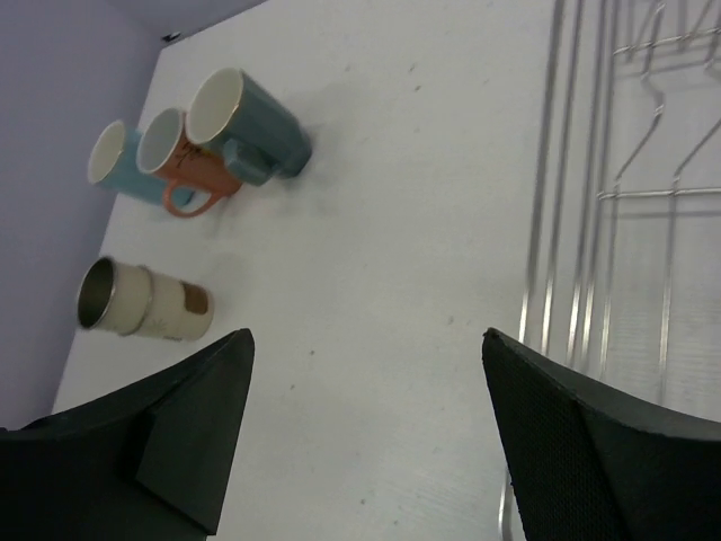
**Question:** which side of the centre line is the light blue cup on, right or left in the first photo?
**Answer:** left

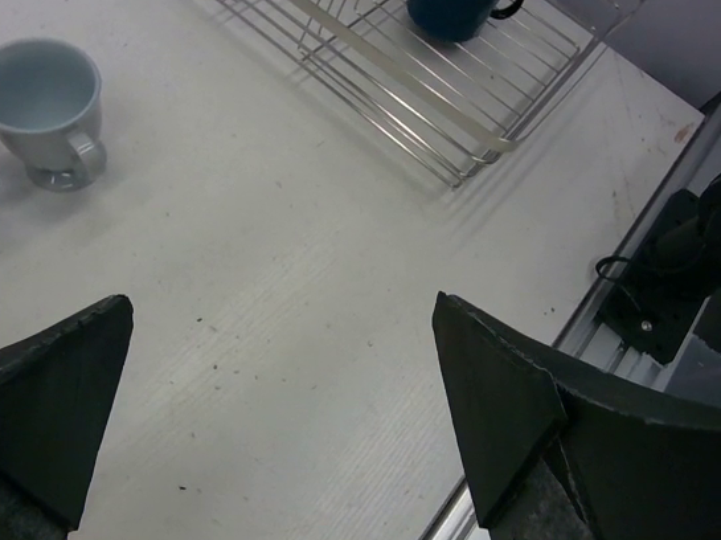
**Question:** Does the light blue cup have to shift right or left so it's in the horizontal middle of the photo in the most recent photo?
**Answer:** right

